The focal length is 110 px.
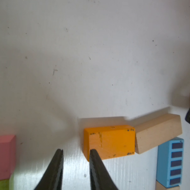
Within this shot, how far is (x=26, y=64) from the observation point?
3.57 inches

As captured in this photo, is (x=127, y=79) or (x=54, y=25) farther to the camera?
(x=127, y=79)

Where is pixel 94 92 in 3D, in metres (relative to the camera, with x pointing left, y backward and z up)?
(0.002, -0.121, 0.003)

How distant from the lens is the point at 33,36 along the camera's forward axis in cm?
9.3

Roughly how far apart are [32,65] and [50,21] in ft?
0.150

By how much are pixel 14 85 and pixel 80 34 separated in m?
0.083

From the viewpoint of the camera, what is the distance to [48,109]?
10.0 centimetres

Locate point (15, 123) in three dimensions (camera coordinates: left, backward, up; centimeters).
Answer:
(7.4, -8.8, -2.5)

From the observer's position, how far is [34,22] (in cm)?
9.4

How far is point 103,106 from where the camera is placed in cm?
12.6

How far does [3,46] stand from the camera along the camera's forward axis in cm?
8.3

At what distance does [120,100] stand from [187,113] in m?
0.100

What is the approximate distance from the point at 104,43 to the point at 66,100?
2.96 inches

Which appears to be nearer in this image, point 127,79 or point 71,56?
point 71,56

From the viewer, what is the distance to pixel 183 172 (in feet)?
0.624

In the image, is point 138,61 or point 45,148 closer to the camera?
point 45,148

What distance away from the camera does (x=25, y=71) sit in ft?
0.297
